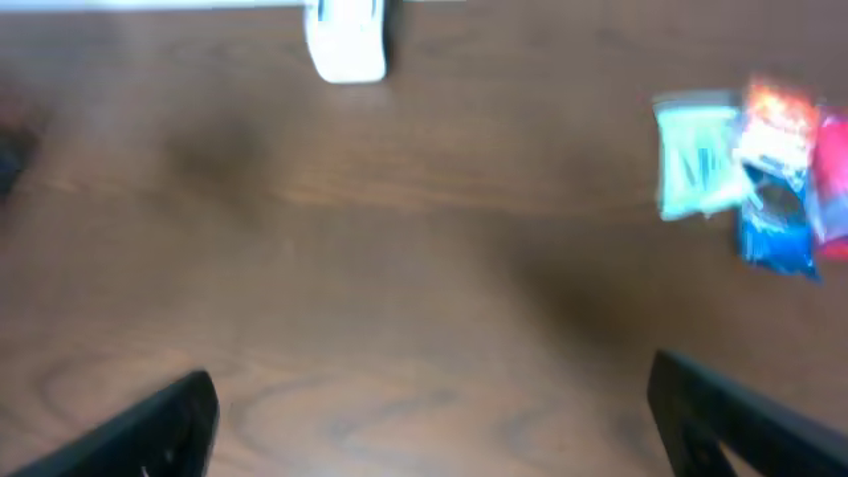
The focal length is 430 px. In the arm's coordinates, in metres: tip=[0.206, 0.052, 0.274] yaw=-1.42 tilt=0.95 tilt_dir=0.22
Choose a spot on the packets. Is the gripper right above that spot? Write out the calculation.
Packets: pixel (700, 157)
Spot straight below the gripper: (457, 456)
Offset right in the image ≈ 0.243 m
Offset up in the image ≈ 0.255 m
Image right, in the arm's axes = (cos(yaw), sin(yaw)) = (cos(-1.42), sin(-1.42)) = (0.150, -0.989)
Image up, in the arm's axes = (-sin(yaw), cos(yaw)) = (0.989, 0.150)
Move = offset right × image right + offset up × image up = 0.243 × (0.150, -0.989) + 0.255 × (0.989, 0.150) = (0.289, -0.202) m
New position = tip + move = (0.206, 0.052) + (0.289, -0.202) = (0.495, -0.150) m
Length of the move = √(0.289² + (-0.202)²) = 0.353 m
Lined up (within 0.02 m)? 0.353 ≥ 0.02, so no
